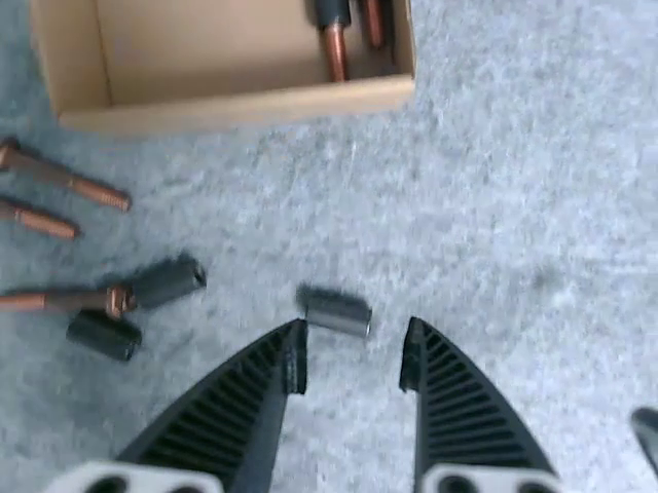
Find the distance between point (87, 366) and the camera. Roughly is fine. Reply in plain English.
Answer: Point (87, 366) sits 0.26 m from the camera.
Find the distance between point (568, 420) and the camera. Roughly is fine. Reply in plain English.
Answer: Point (568, 420) sits 0.26 m from the camera.
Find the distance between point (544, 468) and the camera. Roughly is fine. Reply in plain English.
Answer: Point (544, 468) sits 0.08 m from the camera.
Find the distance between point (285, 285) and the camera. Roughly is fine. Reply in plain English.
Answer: Point (285, 285) sits 0.26 m from the camera.
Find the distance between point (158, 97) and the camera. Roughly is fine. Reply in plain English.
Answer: Point (158, 97) sits 0.24 m from the camera.
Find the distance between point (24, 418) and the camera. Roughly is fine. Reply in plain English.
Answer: Point (24, 418) sits 0.27 m from the camera.
